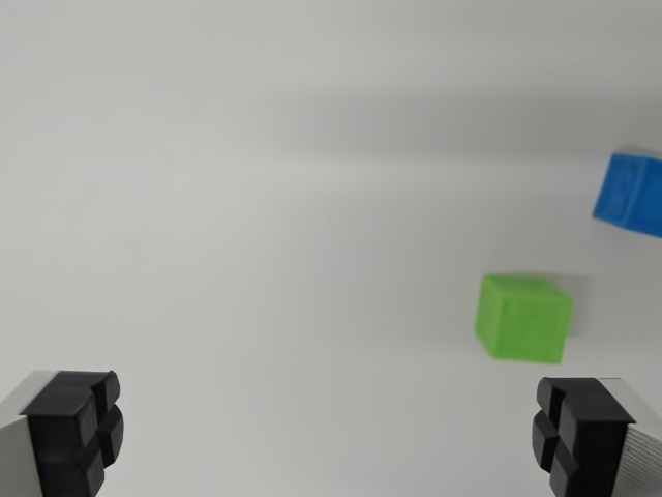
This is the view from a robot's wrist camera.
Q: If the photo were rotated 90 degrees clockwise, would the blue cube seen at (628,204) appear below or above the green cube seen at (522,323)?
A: below
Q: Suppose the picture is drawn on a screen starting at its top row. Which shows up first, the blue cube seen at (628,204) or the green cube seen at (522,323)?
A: the blue cube
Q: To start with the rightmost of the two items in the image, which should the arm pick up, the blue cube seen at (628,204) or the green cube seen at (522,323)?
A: the blue cube
